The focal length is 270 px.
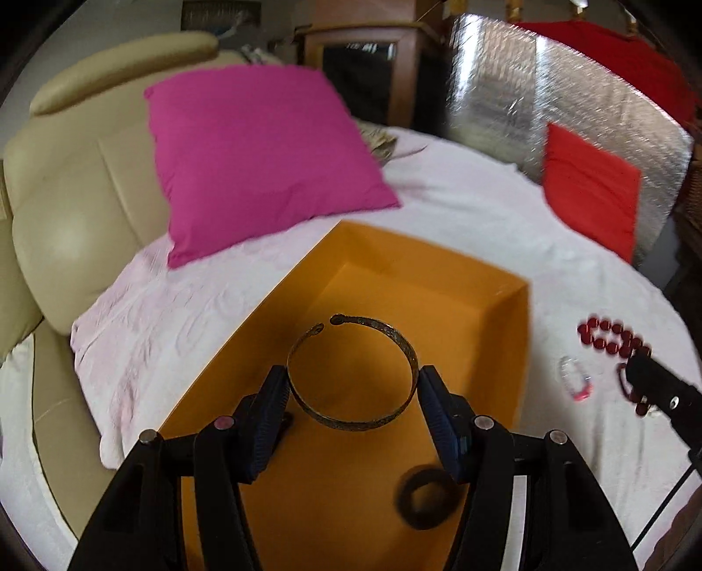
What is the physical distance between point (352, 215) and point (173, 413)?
1.225 feet

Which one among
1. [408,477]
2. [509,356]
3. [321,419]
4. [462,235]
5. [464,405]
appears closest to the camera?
[464,405]

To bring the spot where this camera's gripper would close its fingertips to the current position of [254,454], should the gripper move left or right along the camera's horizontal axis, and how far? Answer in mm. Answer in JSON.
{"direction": "left", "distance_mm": 28}

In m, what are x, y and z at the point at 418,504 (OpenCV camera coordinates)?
(0.048, 0.142, 0.145)

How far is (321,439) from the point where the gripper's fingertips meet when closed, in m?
0.086

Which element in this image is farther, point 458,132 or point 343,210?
point 458,132

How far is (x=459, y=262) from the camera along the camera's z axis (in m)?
0.238

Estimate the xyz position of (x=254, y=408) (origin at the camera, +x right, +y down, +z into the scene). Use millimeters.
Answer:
(-33, 37, 84)

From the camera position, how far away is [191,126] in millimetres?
272

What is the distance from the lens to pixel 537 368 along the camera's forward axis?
0.224 metres

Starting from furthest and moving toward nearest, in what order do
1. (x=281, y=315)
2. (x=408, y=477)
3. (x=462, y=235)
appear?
(x=462, y=235)
(x=281, y=315)
(x=408, y=477)

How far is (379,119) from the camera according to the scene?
0.740 meters

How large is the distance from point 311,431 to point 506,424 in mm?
138

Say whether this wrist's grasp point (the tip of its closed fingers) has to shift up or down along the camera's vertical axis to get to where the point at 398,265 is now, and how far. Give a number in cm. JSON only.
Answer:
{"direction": "up", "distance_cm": 7.2}

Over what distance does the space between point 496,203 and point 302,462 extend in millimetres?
557

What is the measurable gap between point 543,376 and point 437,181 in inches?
17.09

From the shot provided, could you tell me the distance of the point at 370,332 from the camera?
0.805 feet

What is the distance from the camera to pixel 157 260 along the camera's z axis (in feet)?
1.048

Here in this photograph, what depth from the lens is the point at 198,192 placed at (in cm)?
28.8

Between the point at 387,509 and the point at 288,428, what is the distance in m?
0.096

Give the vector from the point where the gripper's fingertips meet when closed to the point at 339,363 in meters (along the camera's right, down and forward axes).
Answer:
(-0.009, 0.018, 0.095)

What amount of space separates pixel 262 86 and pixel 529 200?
0.580 meters

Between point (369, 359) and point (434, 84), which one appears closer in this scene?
point (369, 359)

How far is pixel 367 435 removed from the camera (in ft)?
0.600

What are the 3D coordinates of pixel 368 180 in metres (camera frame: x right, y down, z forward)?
(0.030, -0.201, 0.417)

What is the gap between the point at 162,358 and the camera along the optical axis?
225 millimetres

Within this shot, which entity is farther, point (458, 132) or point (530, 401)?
point (458, 132)
